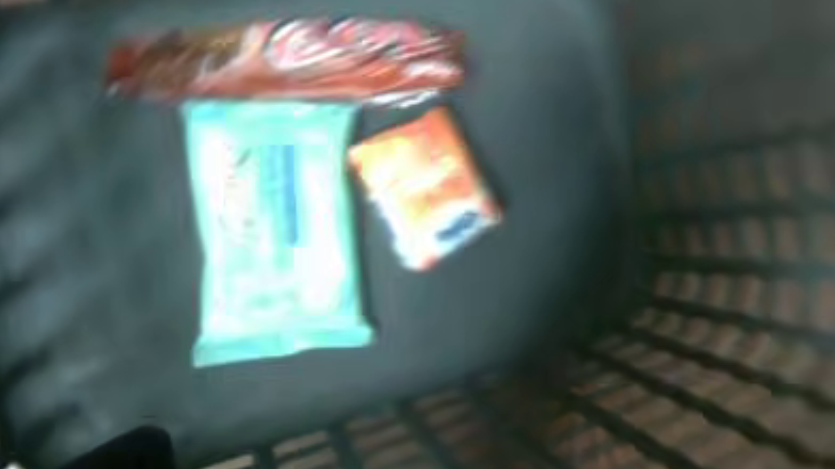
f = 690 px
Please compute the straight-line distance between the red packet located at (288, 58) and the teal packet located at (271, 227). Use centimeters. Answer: 8.4 centimeters
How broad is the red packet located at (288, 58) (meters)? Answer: 0.039 meters
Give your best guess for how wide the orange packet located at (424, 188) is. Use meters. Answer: 0.059 meters
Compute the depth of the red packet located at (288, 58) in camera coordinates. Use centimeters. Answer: 34.4 centimeters
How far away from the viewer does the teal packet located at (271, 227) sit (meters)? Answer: 0.344 meters
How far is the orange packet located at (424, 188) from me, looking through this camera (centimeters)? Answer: 36.4 centimeters
